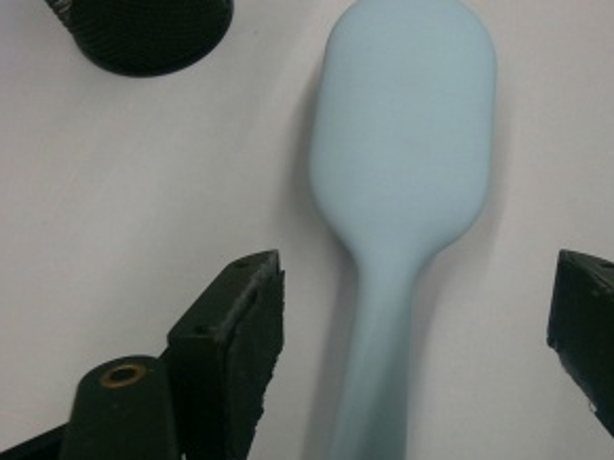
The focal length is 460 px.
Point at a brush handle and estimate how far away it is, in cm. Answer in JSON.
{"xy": [366, 458], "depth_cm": 14.8}
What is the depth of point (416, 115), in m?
0.178
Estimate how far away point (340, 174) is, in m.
0.174
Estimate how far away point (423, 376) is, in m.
0.182
